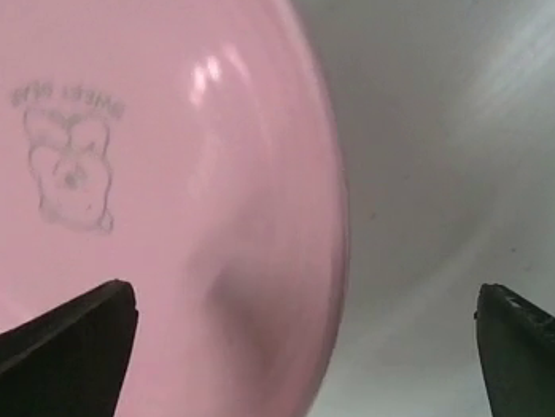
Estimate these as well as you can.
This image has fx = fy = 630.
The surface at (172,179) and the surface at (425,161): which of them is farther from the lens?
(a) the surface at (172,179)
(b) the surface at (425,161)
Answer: b
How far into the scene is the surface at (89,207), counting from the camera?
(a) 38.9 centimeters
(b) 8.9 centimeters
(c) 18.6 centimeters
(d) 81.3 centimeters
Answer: c
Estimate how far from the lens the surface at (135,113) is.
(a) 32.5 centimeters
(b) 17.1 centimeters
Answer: b
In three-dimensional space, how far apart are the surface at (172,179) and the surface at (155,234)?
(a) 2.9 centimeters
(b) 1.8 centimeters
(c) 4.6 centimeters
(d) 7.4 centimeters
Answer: b
